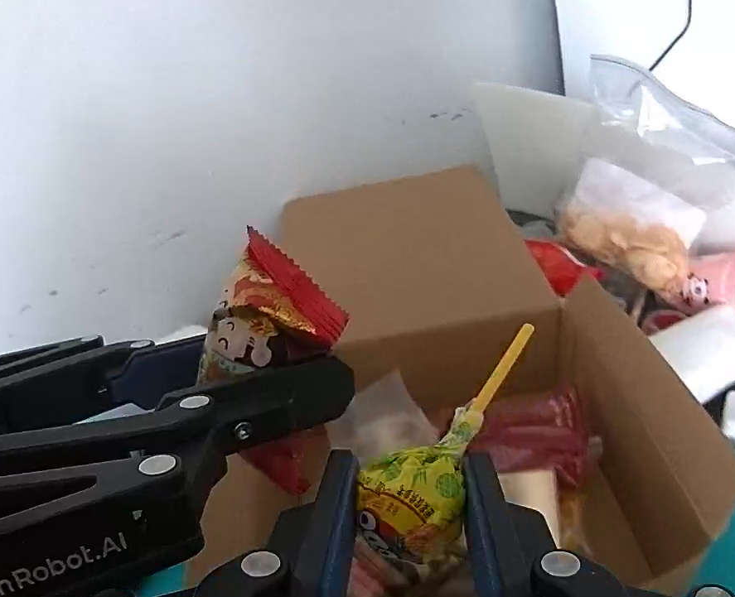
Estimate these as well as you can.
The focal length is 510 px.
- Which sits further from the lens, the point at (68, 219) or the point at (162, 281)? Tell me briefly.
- The point at (162, 281) is more distant.
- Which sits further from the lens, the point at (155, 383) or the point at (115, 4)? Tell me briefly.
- The point at (115, 4) is more distant.
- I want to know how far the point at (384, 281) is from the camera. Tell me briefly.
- It's roughly 43.6 cm from the lens.
